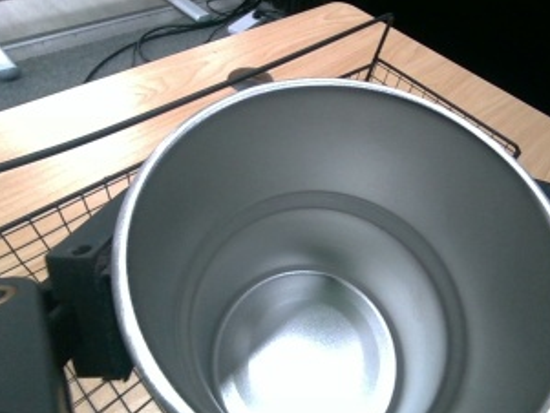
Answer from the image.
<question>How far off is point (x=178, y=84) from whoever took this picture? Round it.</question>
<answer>17 in</answer>
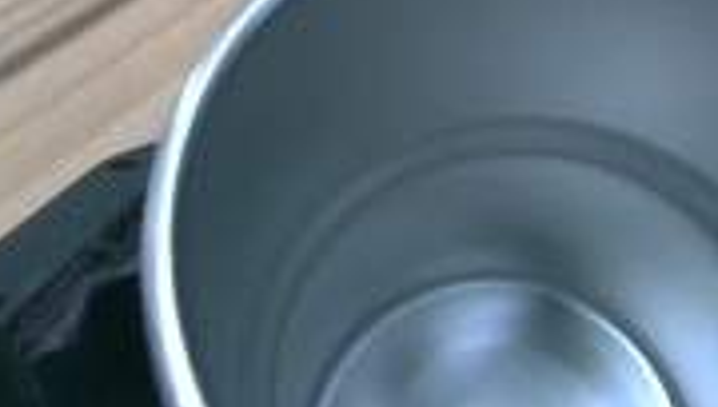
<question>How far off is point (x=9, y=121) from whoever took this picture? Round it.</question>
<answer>7 in</answer>
